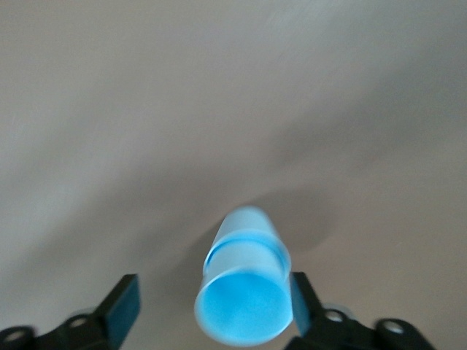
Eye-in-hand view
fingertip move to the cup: 0.2 inches to the right, 1.9 inches down, 1.3 inches forward.
